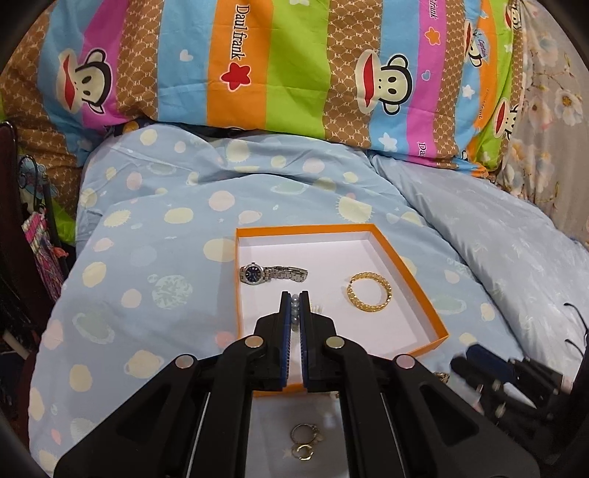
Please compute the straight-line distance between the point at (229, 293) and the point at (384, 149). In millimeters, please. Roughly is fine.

roughly 565 mm

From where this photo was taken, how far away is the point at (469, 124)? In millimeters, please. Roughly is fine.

Around 589 mm.

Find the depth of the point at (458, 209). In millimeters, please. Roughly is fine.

About 419 mm from the camera.

